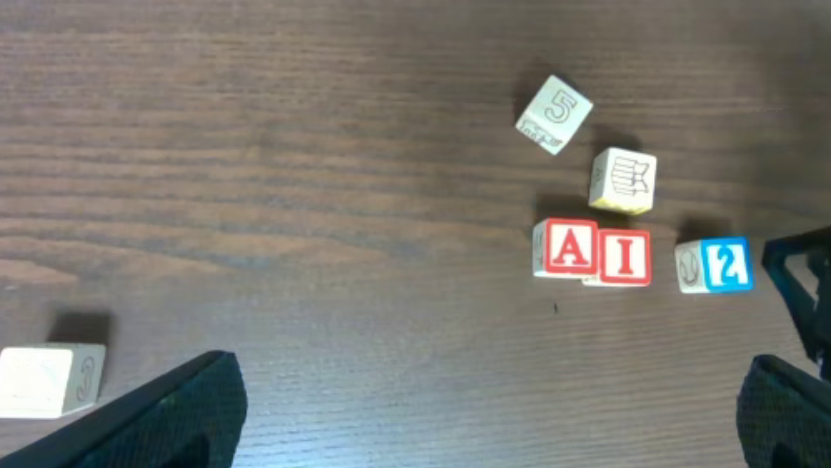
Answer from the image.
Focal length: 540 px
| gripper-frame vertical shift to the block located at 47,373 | 4.3 in down |
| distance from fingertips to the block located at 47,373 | 10.0 in |
